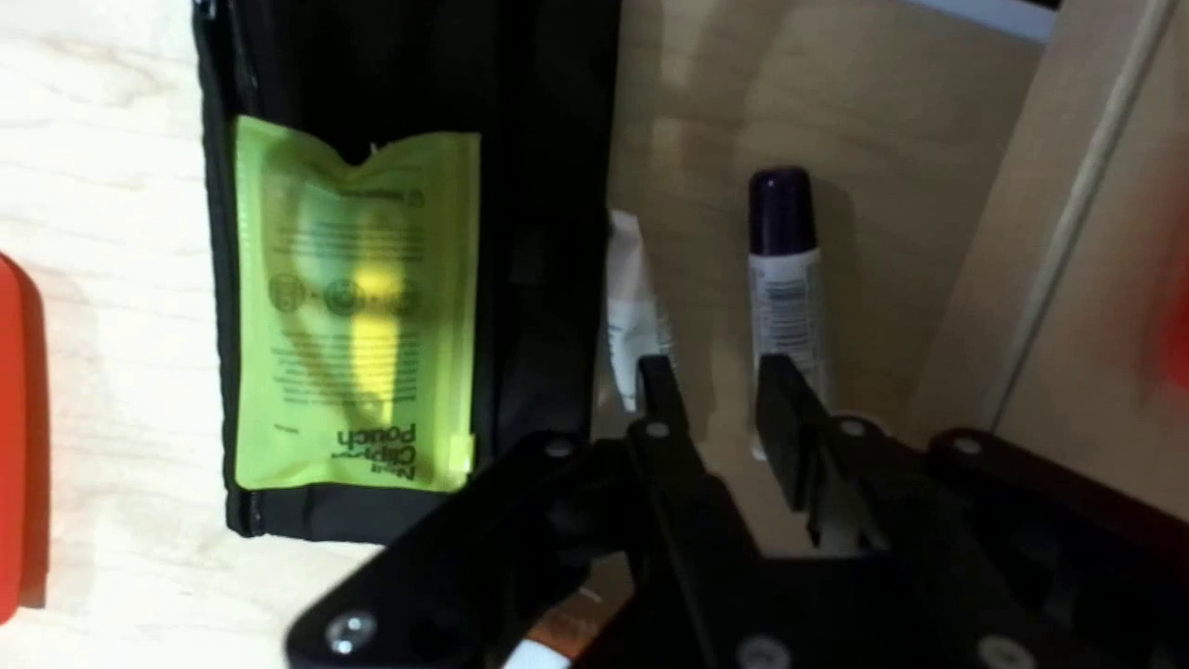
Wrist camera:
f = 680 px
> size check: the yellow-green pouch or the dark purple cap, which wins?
The yellow-green pouch.
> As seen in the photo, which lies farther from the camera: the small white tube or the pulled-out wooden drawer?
The small white tube.
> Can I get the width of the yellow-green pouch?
About 0.058 m.
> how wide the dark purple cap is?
About 0.016 m.
